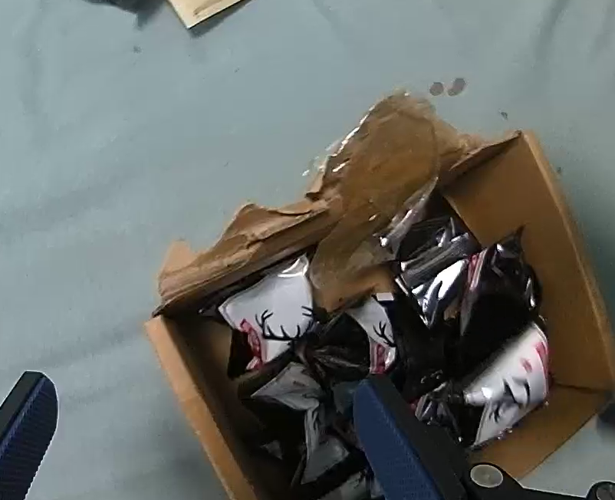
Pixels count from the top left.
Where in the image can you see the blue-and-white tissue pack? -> not visible
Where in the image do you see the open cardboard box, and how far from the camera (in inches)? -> <588, 297>, 7.5in
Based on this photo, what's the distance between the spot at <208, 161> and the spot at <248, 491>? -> 6.3in
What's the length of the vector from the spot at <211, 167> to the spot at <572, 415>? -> 8.8in
